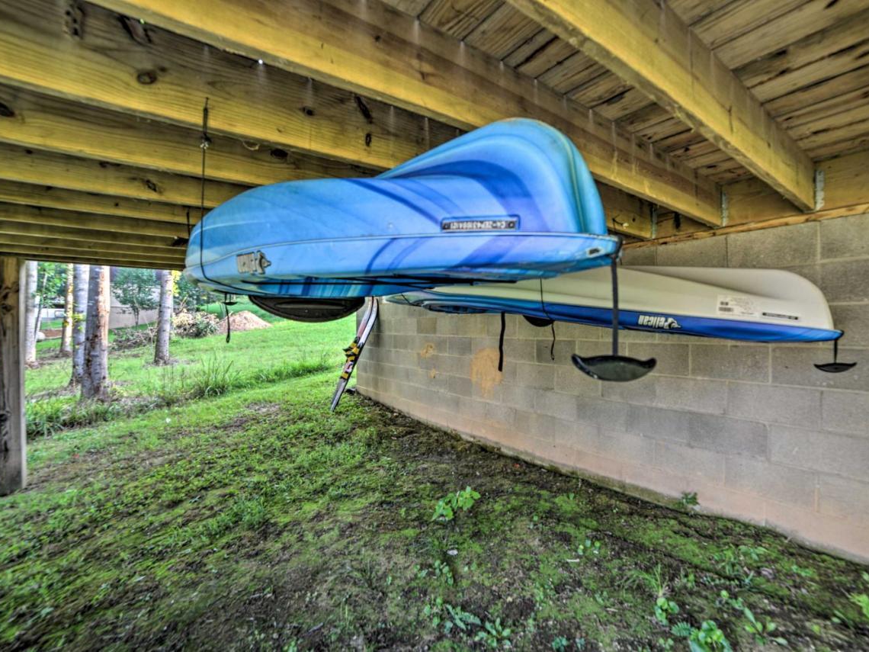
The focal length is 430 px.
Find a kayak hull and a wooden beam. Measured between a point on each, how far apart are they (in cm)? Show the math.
Kayak hull: pixel (658, 303), depth ≈ 178.5 cm
Wooden beam: pixel (8, 377), depth ≈ 268.1 cm
Gap in the image plane ≈ 366.4 cm
Depth gap = 268.1 - 178.5 = 89.6 cm
Straight-line distance = sqrt(gap in the image plane^2 + depth gap^2) = sqrt(366.4^2 + 89.6^2) = 377.2 cm
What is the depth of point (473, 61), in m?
1.313
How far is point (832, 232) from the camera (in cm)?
180.1
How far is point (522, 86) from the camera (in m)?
1.402
